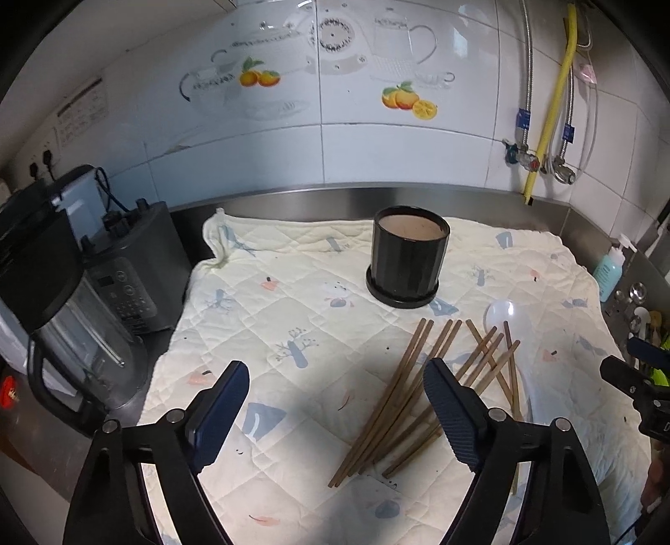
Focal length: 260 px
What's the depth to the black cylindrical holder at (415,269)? roughly 12.4in
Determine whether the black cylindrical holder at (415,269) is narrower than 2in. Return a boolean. false
